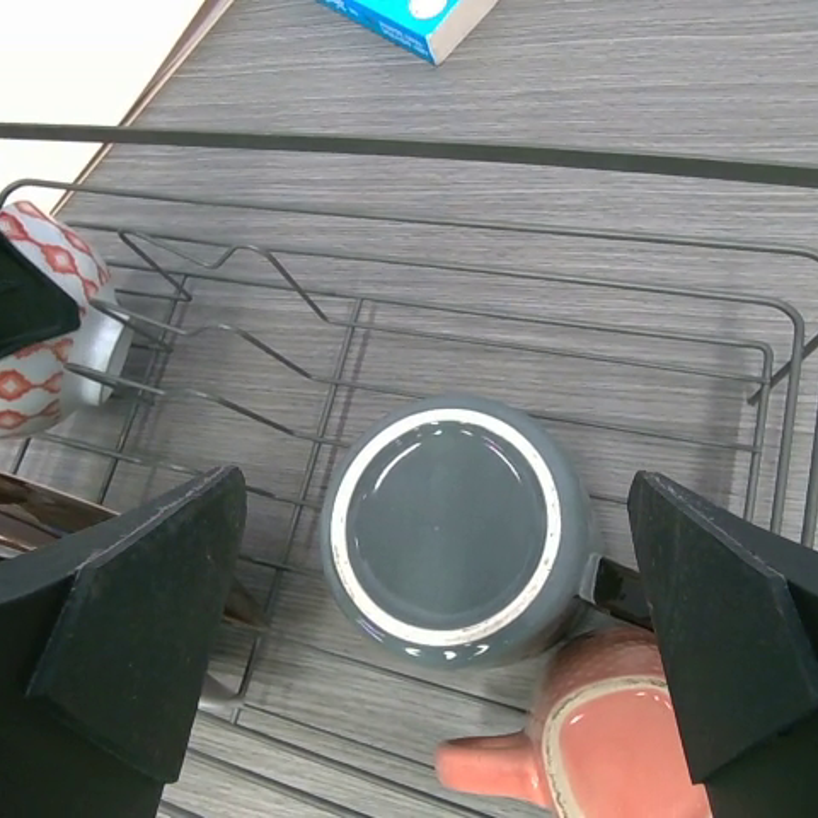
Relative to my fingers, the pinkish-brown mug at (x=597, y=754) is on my right.
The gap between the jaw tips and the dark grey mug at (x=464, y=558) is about 2.1 inches.
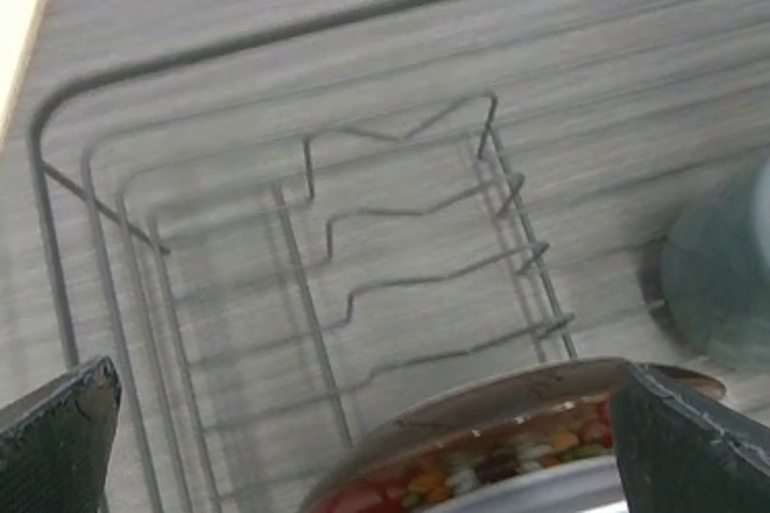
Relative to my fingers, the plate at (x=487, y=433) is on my right.
